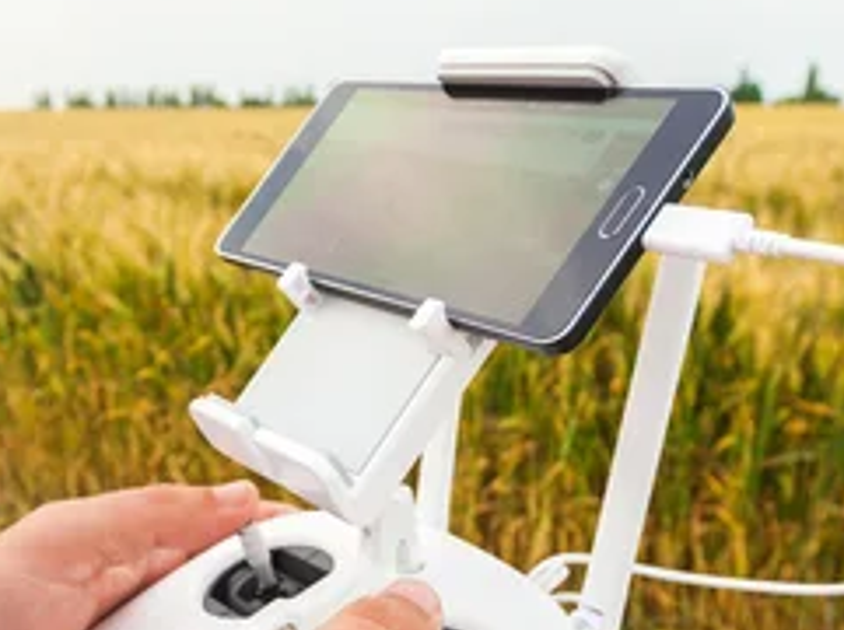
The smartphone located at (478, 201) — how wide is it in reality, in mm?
66 millimeters
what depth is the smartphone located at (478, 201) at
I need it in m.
0.382 meters
